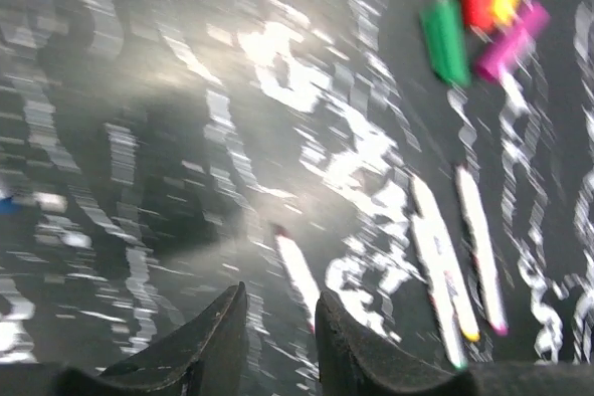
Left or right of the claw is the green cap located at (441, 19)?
right
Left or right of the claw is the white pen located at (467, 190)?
right
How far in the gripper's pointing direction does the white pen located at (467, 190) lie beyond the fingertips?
10.1 cm
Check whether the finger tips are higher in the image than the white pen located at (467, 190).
no
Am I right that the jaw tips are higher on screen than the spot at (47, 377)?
yes
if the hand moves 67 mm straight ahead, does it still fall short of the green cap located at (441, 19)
yes
